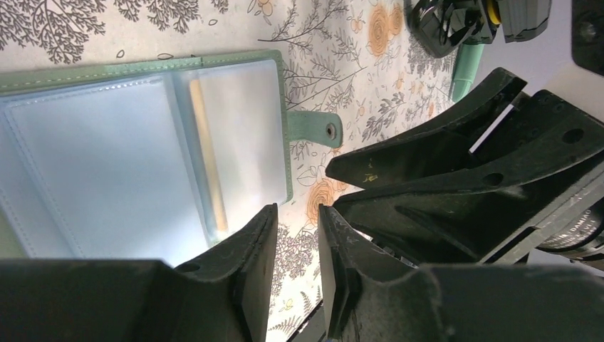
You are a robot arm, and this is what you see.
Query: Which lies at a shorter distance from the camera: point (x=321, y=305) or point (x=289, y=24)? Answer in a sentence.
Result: Of point (x=289, y=24) and point (x=321, y=305), the one nearer the lens is point (x=289, y=24).
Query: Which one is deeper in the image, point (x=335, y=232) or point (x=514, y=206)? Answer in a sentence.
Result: In terms of distance to the camera, between point (x=514, y=206) and point (x=335, y=232) the larger belongs to point (x=514, y=206).
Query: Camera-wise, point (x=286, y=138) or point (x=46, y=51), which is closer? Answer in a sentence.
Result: In the comparison between point (x=286, y=138) and point (x=46, y=51), the closer to the camera is point (x=46, y=51).
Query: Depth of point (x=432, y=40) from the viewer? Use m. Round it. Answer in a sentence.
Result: Relative to the camera, point (x=432, y=40) sits at a depth of 0.36 m.
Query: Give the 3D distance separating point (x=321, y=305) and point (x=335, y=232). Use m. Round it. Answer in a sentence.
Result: As the crow flies, point (x=321, y=305) to point (x=335, y=232) is 0.24 m.
